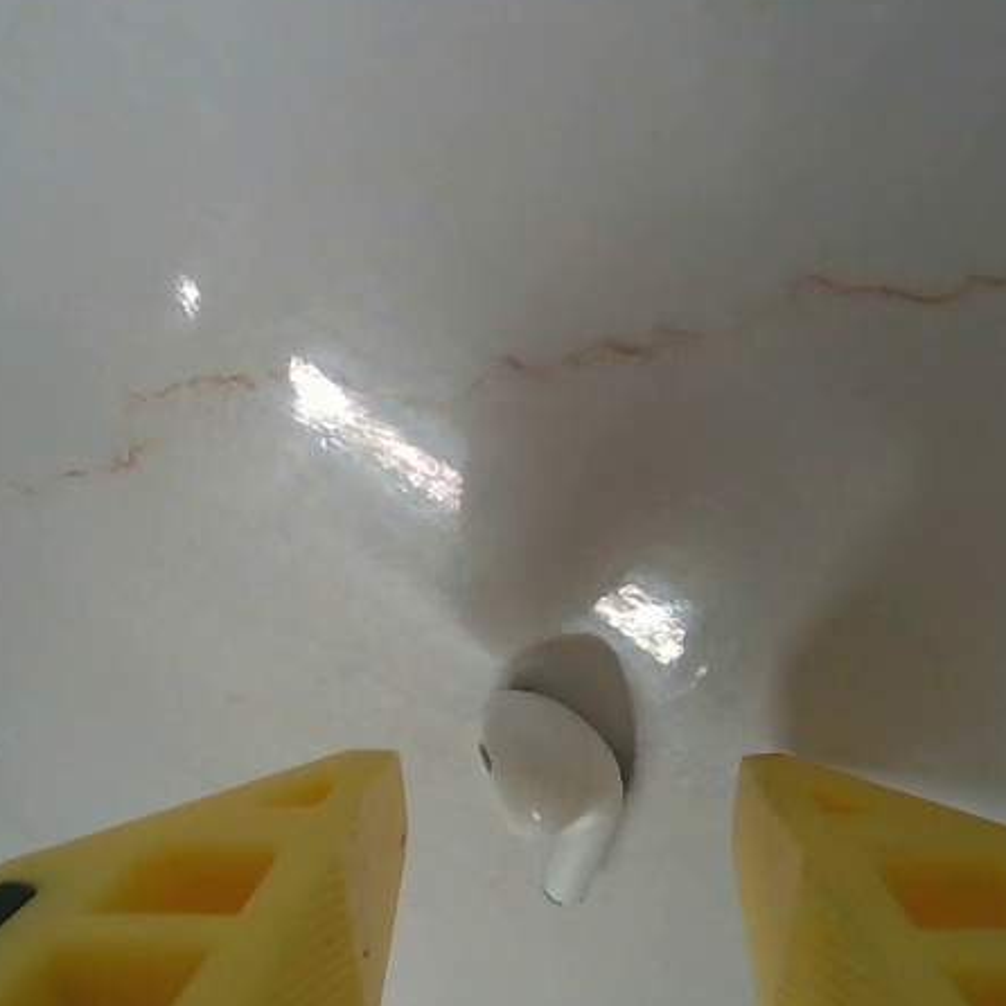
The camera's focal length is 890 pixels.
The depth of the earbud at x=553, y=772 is 9.7 centimeters.
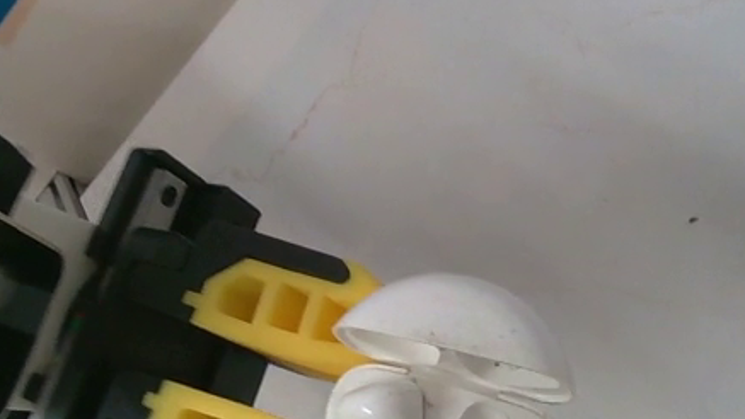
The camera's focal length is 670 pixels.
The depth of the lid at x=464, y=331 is 11.9 centimeters.
